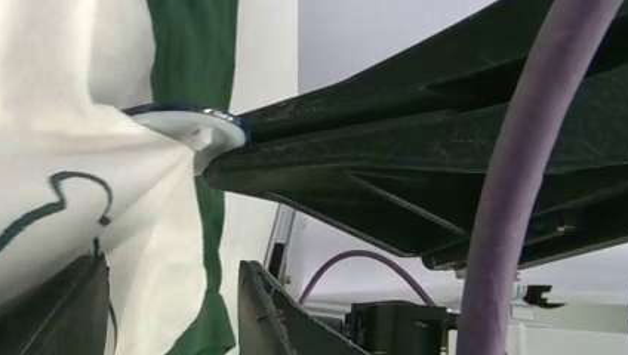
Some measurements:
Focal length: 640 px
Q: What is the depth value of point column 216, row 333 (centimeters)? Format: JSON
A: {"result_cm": 29.9}
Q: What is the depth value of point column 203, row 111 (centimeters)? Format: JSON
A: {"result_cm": 17.1}
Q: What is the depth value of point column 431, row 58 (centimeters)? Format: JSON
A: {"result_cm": 18.1}
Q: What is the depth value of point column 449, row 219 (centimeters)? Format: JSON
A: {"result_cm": 19.9}
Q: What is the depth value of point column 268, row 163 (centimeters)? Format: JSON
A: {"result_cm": 17.8}
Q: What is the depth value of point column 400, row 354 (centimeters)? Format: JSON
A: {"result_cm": 49.9}
